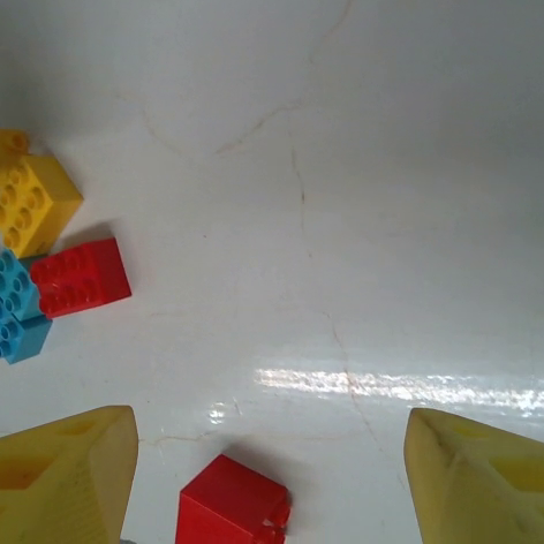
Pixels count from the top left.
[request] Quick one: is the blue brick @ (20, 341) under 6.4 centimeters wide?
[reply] Yep.
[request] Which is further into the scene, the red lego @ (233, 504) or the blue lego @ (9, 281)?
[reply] The blue lego.
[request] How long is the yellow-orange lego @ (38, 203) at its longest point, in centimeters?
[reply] 5.4 centimeters.
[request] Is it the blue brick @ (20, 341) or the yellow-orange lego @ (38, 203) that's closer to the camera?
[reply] The yellow-orange lego.
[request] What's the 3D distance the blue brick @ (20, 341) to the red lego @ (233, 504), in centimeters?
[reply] 15.6 centimeters.
